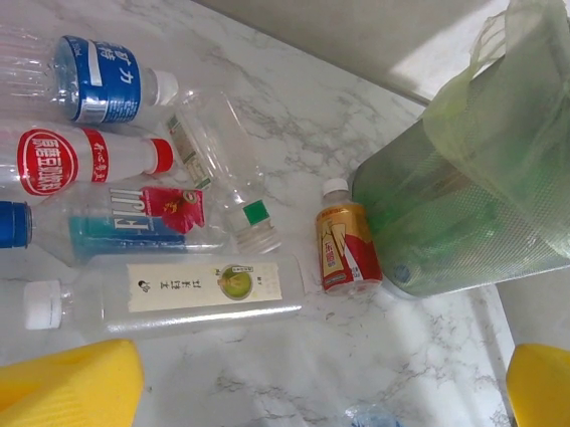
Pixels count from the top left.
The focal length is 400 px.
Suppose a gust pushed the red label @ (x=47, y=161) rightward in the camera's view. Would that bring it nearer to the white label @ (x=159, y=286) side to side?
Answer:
yes
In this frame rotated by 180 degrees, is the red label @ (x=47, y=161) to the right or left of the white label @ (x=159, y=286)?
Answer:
right
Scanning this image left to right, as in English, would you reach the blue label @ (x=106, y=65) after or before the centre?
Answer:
before
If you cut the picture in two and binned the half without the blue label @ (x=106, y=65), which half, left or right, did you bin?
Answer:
right
